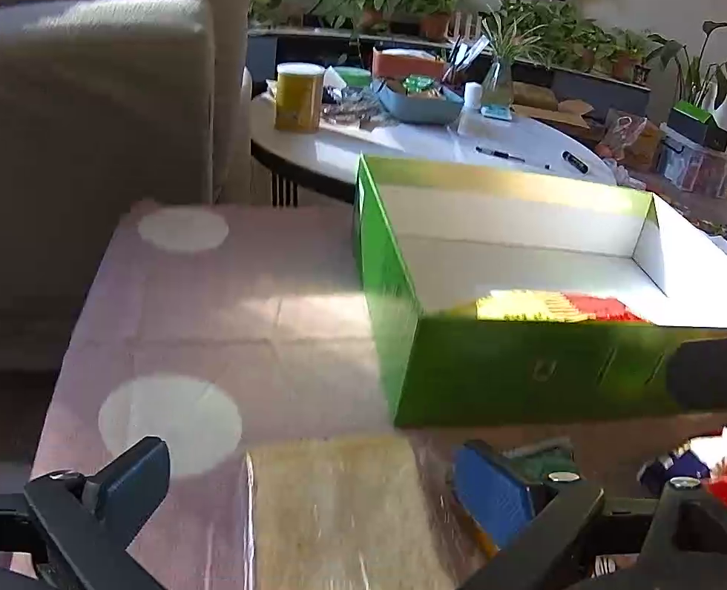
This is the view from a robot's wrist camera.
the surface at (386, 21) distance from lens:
2.28m
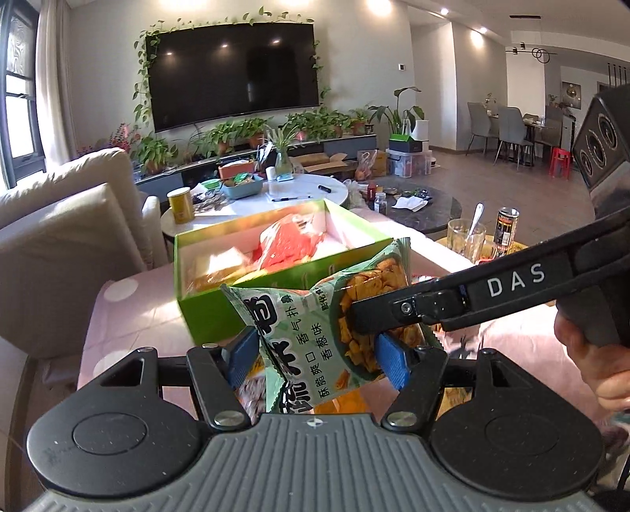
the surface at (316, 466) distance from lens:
0.05m
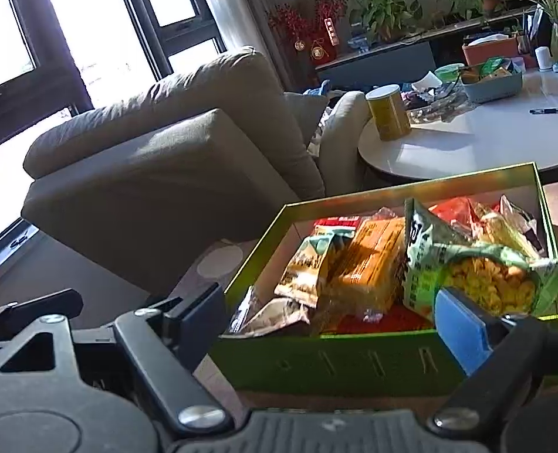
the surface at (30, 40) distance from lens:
1.25m
